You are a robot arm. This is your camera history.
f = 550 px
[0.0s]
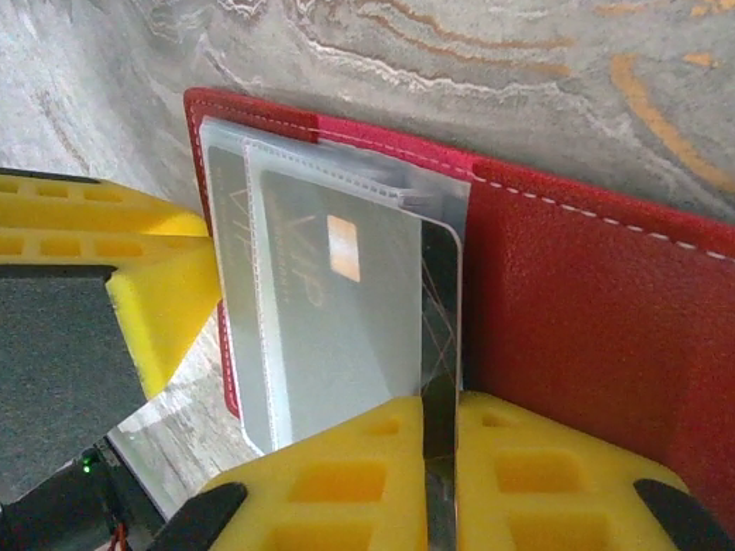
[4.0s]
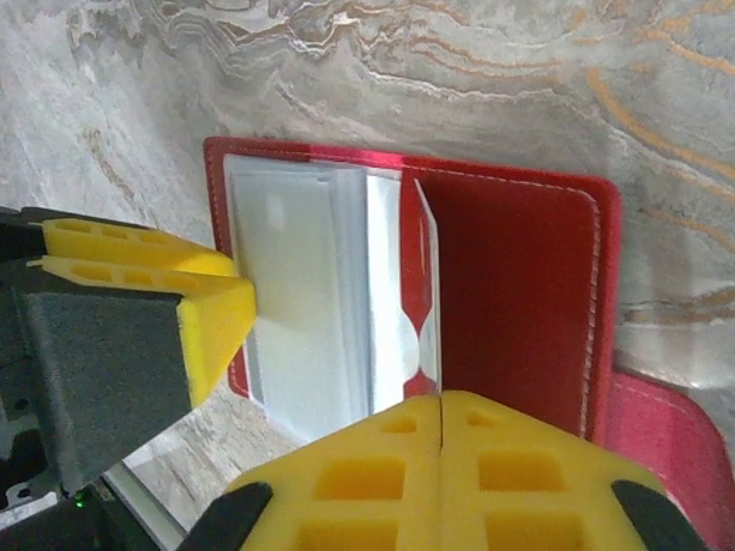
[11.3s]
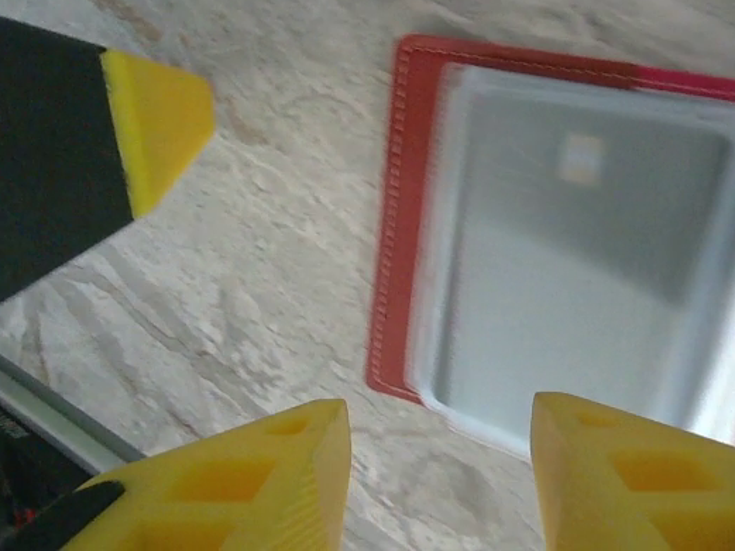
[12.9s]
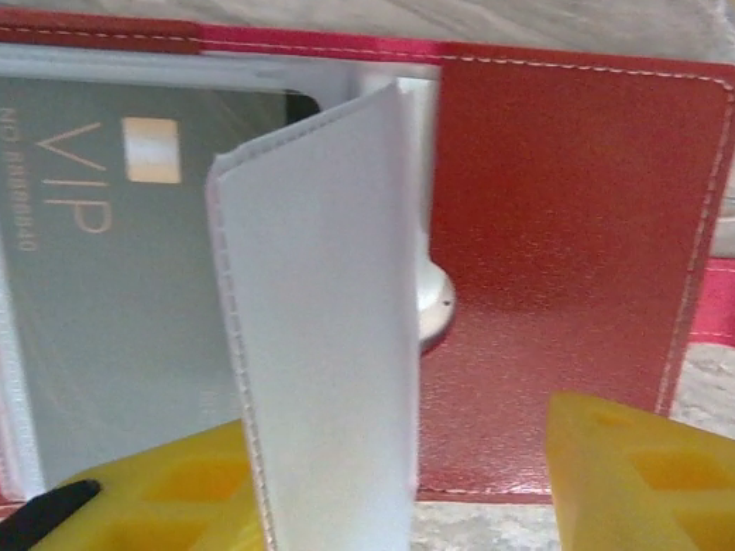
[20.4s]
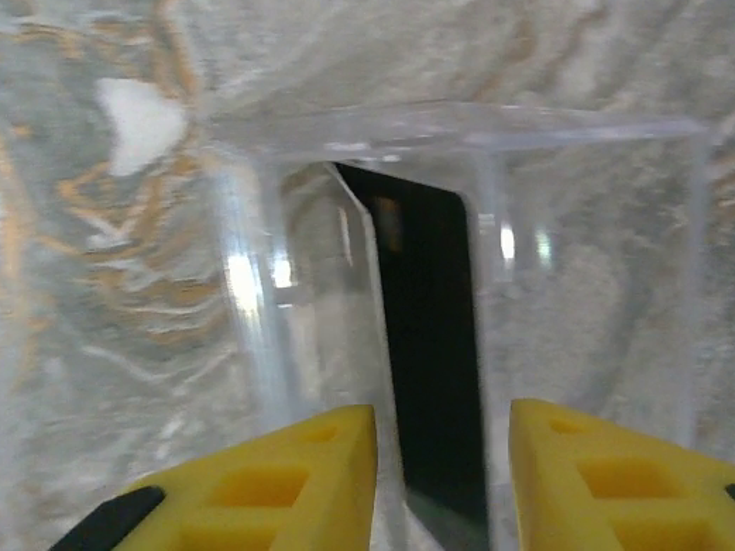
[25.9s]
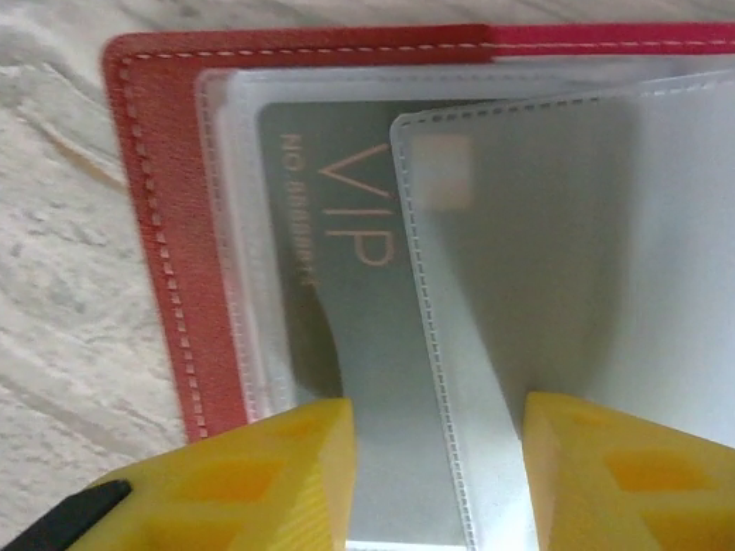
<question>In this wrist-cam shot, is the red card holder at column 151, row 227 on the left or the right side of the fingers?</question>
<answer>Left.</answer>
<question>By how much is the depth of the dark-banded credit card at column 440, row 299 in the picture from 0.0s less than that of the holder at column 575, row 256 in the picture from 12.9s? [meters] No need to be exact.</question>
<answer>0.03 m.</answer>
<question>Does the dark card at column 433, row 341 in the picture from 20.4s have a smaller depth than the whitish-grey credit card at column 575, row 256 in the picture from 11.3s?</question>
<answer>Yes.</answer>
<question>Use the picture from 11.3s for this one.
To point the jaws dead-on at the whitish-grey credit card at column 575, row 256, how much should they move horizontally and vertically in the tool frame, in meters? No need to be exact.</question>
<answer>Right by 0.03 m, up by 0.01 m.</answer>
